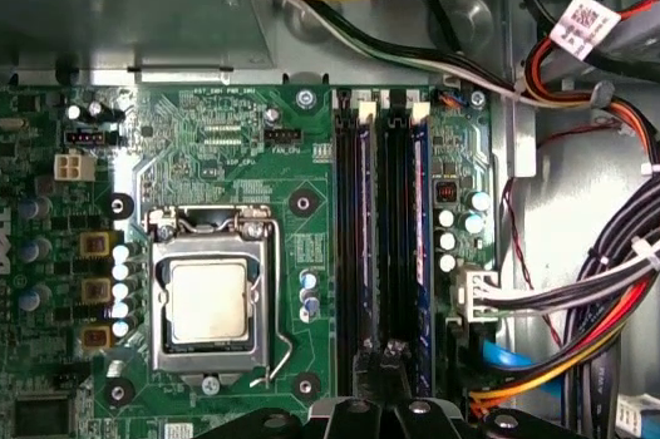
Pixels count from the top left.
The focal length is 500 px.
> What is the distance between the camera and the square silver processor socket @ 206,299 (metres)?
0.196 metres
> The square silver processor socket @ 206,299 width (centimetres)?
3.1 centimetres
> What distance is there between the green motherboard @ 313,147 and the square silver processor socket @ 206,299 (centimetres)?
7.4 centimetres
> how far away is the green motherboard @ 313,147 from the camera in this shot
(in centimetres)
20.7 centimetres
